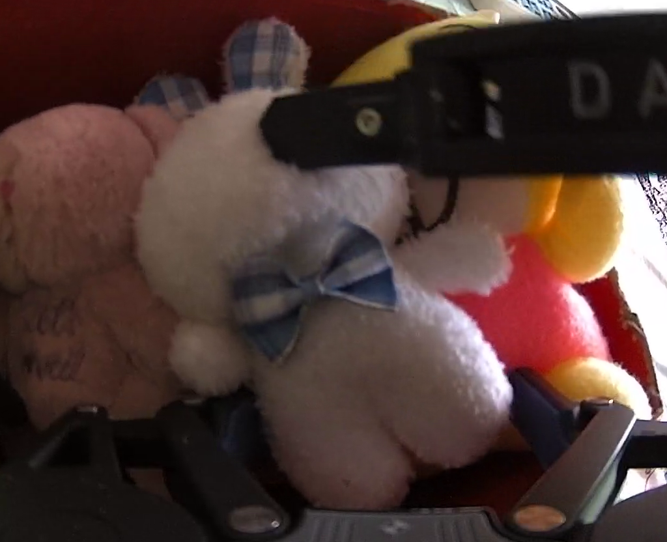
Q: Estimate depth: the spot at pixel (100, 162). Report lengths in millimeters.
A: approximately 116 millimeters
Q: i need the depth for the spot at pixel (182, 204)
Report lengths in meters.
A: approximately 0.110 meters
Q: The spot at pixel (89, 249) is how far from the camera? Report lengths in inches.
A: approximately 4.6 inches
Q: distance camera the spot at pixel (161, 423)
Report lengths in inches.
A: approximately 3.7 inches
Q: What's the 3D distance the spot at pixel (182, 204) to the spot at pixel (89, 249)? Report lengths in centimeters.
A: approximately 3.1 centimeters
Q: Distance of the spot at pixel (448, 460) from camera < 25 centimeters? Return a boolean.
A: true
